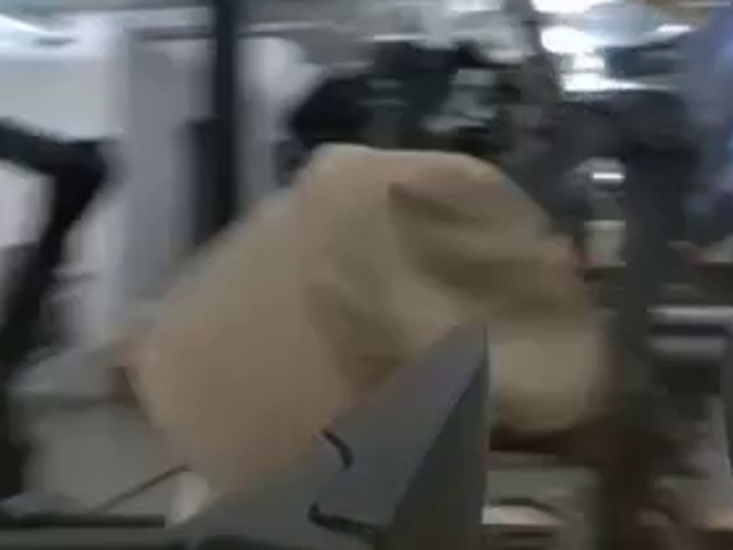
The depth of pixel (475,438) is 8.9 cm.
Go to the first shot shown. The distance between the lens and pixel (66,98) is 480.2 cm.
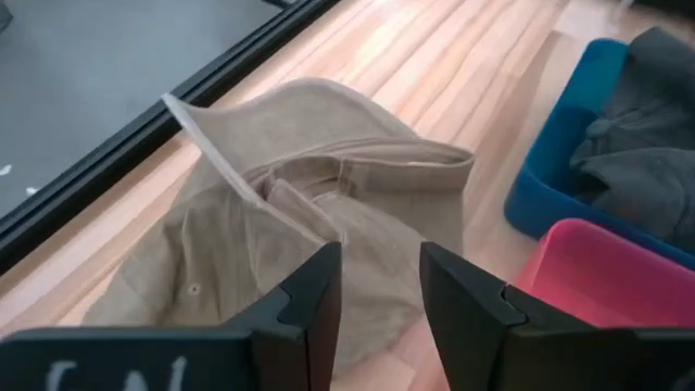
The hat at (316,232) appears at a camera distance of 20.7 cm.
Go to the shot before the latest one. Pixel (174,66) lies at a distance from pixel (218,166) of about 412.5 cm.
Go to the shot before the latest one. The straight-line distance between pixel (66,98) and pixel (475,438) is 505.5 cm.
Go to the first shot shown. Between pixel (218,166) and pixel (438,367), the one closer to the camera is pixel (438,367).
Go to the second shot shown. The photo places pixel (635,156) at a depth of 21.2 cm.
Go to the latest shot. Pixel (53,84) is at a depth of 173.7 cm.
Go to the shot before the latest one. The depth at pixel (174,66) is 475.6 cm.
